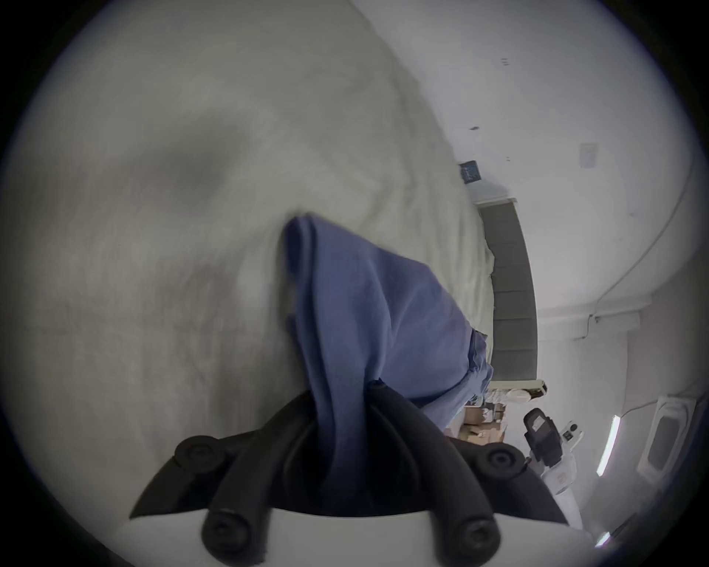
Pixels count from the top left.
### How much distance lies between the spot at (511, 251) and the spot at (516, 308), point to point?
(A) 0.60 m
(B) 1.77 m
(C) 0.35 m
(D) 1.03 m
C

### distance from the spot at (508, 350) to the spot at (498, 125)?
(A) 0.73 m
(B) 0.27 m
(C) 1.20 m
(D) 0.44 m
C

### What distance is the spot at (486, 232) from the camera at?
(A) 0.48 m
(B) 1.15 m
(C) 0.74 m
(D) 0.31 m
B

### Give the depth of the spot at (488, 236) relative to the camera.
(A) 2.08 m
(B) 3.81 m
(C) 1.14 m
C

### Is the spot at (511, 251) in excess of 2.5 m from the lens?
(A) Yes
(B) No
B

### Tell me the distance between the camera and the spot at (498, 125).
(A) 0.72 m
(B) 1.18 m
A

### What distance separates the spot at (516, 308) from the camera?
(A) 0.60 m
(B) 2.11 m
(C) 1.39 m
(D) 0.91 m
D

